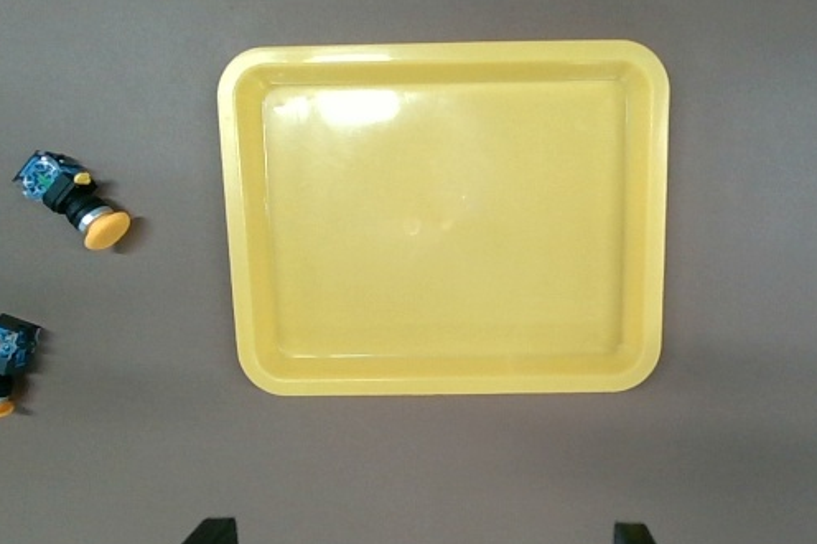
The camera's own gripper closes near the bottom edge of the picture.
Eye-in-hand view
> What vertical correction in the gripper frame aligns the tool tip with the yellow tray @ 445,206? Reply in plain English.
For the arm to point straight at the yellow tray @ 445,206, its up/down shift in the tool frame is 3.8 in up.
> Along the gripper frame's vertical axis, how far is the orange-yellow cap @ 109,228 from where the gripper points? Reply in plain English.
The up/down move of the end effector in its own frame that lines it up with the orange-yellow cap @ 109,228 is 3.2 in up.
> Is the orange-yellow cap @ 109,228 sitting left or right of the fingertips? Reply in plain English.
Compared with the jaws, the orange-yellow cap @ 109,228 is off to the left.
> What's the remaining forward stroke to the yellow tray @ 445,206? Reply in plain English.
To be level with the yellow tray @ 445,206, the gripper must still advance 14.1 in.
